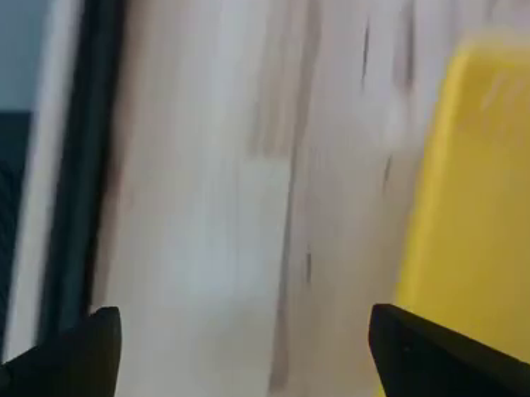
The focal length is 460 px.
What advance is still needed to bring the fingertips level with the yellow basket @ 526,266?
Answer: 9.2 centimetres.
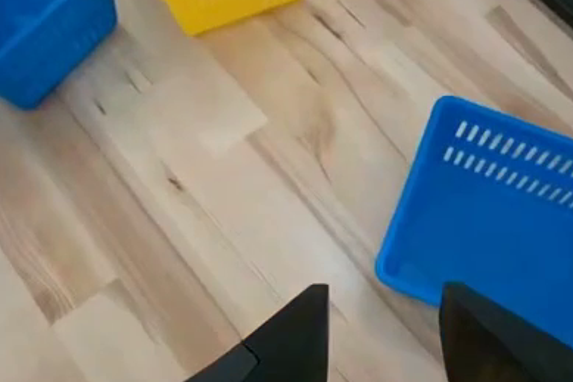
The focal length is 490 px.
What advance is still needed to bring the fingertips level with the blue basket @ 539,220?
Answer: 18.7 centimetres.
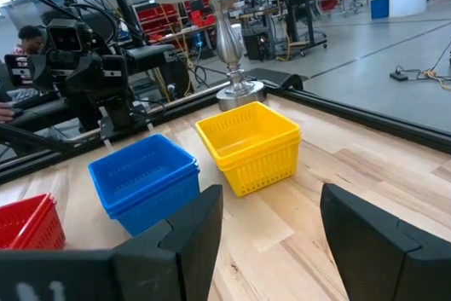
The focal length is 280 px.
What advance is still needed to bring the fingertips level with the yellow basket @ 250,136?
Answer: 37.2 centimetres.
